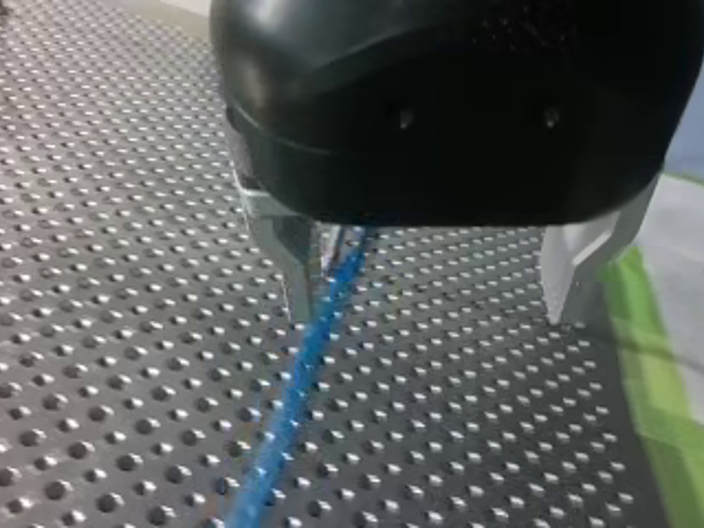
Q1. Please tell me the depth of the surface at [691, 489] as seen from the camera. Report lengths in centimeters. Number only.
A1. 34.5

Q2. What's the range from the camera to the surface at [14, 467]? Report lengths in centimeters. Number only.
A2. 26.5

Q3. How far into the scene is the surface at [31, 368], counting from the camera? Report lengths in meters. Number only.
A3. 0.306

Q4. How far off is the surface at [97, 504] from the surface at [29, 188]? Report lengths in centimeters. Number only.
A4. 23.0

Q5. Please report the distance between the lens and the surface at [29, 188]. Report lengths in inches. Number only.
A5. 16.4

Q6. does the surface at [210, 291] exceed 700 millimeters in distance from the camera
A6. Nope

